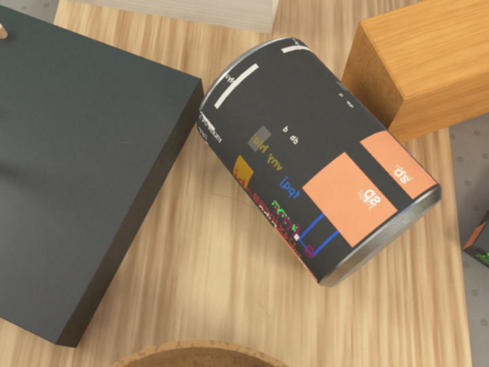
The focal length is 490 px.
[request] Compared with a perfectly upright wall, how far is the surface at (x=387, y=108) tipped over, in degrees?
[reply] 0°
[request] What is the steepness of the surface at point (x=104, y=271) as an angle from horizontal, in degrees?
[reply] 90°
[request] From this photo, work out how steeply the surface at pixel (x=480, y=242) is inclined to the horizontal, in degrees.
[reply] 1°
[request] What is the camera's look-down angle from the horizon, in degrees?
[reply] 68°
